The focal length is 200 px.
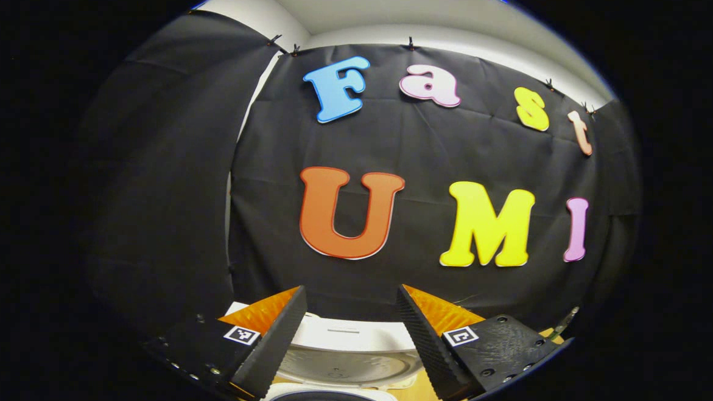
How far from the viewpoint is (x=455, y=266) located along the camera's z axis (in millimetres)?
473

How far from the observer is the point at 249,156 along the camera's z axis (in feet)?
1.853

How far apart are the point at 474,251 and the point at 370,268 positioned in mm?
308

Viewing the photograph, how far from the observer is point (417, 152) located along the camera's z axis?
0.533m

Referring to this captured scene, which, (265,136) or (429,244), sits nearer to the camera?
(429,244)

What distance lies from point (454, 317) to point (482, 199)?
0.511 m

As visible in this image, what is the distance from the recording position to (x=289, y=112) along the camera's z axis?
60.3 cm

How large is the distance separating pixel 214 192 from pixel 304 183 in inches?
11.77

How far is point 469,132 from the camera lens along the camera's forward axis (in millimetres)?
501

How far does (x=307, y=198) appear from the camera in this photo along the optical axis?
1.844ft

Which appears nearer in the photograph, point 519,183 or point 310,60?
point 519,183

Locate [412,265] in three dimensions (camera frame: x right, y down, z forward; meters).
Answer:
(0.154, 0.204, 0.493)

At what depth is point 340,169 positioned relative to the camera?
0.562m

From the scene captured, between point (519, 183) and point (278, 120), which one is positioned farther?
point (278, 120)

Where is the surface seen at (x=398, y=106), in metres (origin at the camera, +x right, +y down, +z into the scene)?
(0.134, -0.344, 0.550)

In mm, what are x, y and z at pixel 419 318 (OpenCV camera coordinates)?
(36, 78, 90)

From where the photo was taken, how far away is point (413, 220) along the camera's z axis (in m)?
0.513

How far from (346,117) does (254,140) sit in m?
0.324

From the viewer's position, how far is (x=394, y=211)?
20.63 inches

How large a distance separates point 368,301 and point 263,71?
1.028 m

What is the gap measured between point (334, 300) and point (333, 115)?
0.659 meters
